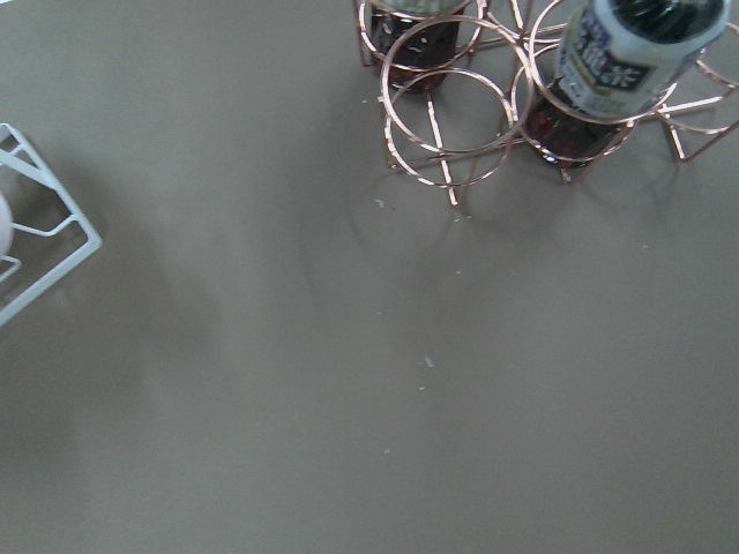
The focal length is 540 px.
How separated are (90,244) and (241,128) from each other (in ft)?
0.534

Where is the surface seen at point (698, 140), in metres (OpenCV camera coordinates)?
(0.258, -0.110, 0.421)

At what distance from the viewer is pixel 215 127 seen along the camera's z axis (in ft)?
1.526

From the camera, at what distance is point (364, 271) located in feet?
1.431

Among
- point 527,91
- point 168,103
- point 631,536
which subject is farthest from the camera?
point 168,103

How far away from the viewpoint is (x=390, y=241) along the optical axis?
0.437 m

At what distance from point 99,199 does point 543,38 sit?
0.400 metres

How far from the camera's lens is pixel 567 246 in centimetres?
42.1

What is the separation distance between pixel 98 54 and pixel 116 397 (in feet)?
1.007

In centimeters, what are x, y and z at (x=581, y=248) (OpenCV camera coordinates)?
(16.5, -2.5, 42.0)

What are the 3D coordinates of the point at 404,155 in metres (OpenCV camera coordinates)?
(0.029, -0.103, 0.444)

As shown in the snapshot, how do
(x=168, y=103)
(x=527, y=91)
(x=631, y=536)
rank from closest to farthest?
(x=631, y=536) < (x=527, y=91) < (x=168, y=103)

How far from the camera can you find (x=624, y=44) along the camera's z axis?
29.4cm

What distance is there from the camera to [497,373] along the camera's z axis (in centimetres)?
41.5

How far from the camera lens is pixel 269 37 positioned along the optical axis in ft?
1.542

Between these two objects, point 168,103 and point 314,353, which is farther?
point 168,103

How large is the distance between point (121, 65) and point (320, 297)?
0.280m

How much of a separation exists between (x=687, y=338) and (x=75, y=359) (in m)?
0.490

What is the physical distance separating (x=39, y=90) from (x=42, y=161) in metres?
0.077

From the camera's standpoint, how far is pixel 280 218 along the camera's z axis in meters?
0.449

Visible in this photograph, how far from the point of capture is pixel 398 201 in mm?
440

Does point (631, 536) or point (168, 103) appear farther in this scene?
point (168, 103)
